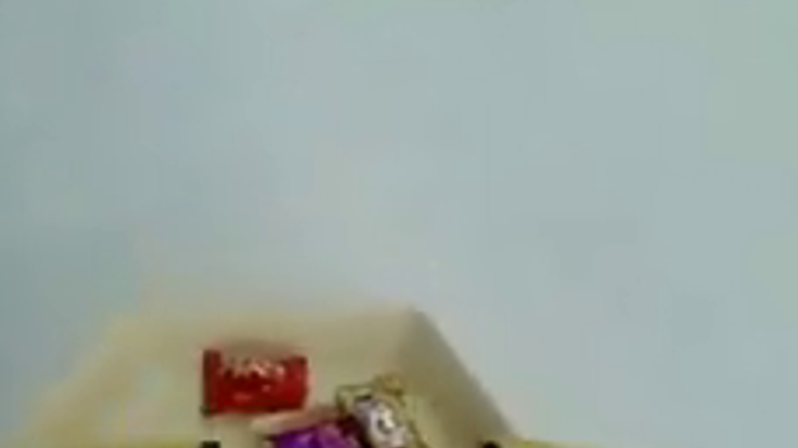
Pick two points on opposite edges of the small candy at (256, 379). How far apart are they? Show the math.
True span ≈ 4.0 cm
Opposite edges: (204, 379), (306, 379)
Apparent span = 306 - 204 = 102 px
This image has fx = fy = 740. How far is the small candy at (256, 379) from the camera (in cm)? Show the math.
Distance from the camera = focal length × true span / apparent span = 740 × 4.0 / 102 = 29.0 cm
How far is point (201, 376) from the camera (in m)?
0.279
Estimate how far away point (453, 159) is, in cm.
39.4
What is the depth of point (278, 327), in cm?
28.1
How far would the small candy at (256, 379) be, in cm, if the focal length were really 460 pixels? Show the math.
Distance from the camera = focal length × true span / apparent span = 460 × 4.0 / 102 = 18.0 cm
